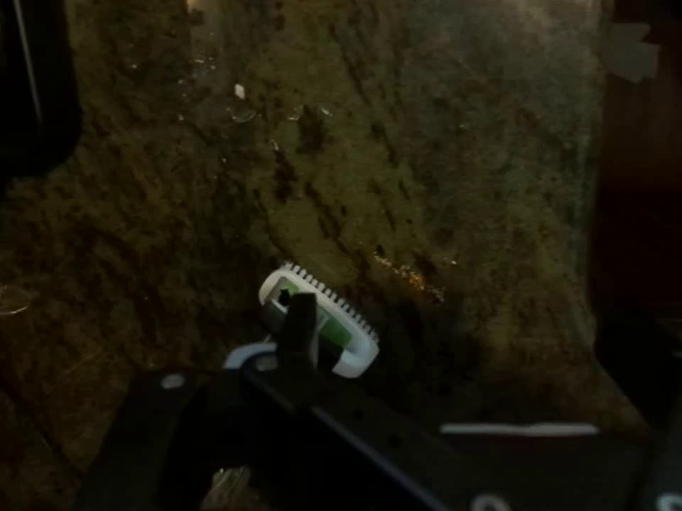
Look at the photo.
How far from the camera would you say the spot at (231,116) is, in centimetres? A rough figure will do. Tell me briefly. The range from the camera to the spot at (231,116) is 41 centimetres.
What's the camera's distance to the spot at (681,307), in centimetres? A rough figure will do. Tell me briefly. The estimated depth of the spot at (681,307) from the camera is 54 centimetres.
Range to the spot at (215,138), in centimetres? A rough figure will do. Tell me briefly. The spot at (215,138) lies at roughly 42 centimetres from the camera.
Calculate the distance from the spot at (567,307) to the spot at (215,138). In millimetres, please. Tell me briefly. The distance of the spot at (567,307) from the spot at (215,138) is about 304 millimetres.
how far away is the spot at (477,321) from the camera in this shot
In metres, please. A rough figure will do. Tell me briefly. The spot at (477,321) is at a depth of 0.41 metres.
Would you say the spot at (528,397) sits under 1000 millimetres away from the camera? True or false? True.
